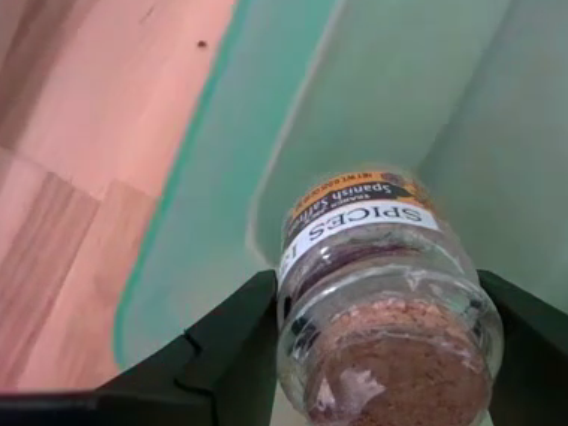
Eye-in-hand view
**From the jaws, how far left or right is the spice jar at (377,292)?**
left 3 mm

